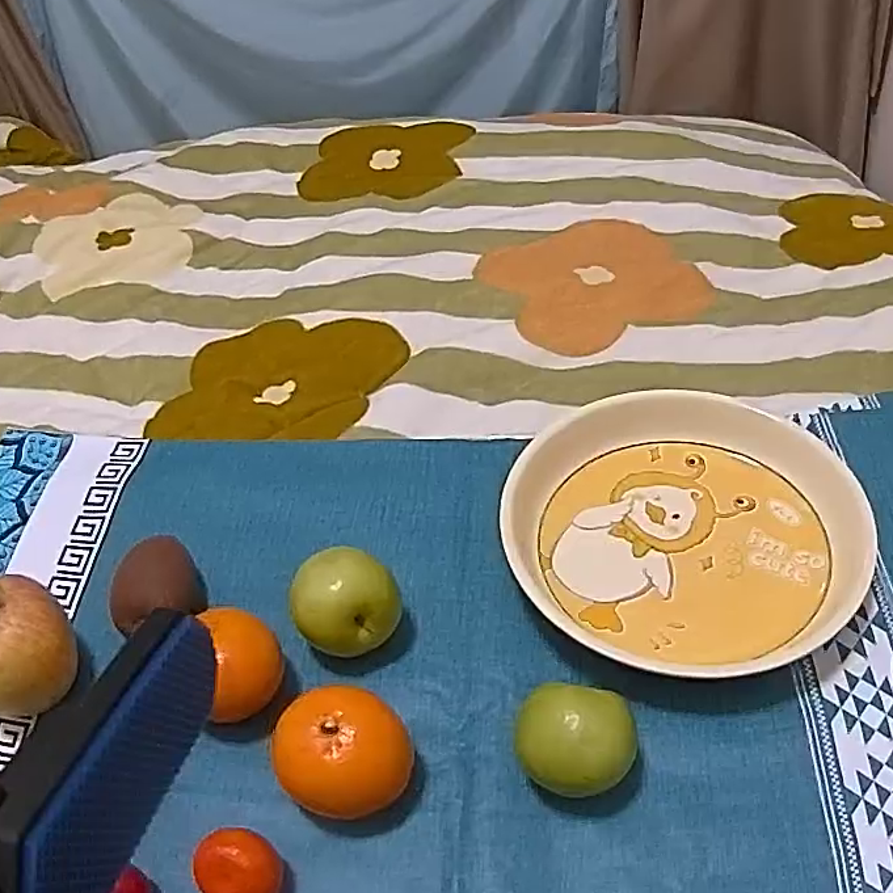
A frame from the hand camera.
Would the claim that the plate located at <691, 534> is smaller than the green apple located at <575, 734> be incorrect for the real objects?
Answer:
yes
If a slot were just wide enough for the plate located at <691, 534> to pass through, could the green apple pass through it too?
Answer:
yes
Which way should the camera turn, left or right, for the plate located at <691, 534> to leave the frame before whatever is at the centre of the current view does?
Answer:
left
